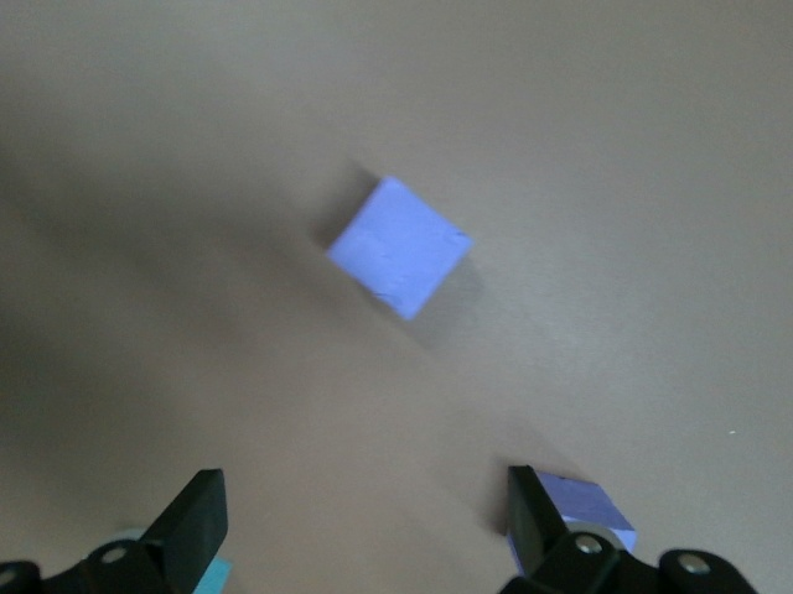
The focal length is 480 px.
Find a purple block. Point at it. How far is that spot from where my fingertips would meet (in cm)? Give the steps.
Where the fingertips would meet: pixel (368, 473), depth ≈ 16.4 cm
Purple block: pixel (398, 248), depth ≈ 27.7 cm
Ahead = object depth − fingertip depth = 27.7 − 16.4 = 11.3 cm
Right of the fingertips ≈ 1.0 cm
Down from the fingertips ≈ -8.9 cm
Total distance = √(ahead² + right² + down²) = √(11.3² + 1.0² + (-8.9)²) = 14.4 cm
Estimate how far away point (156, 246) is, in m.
0.328
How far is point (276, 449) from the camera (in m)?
0.352
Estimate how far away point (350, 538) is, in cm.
36.3
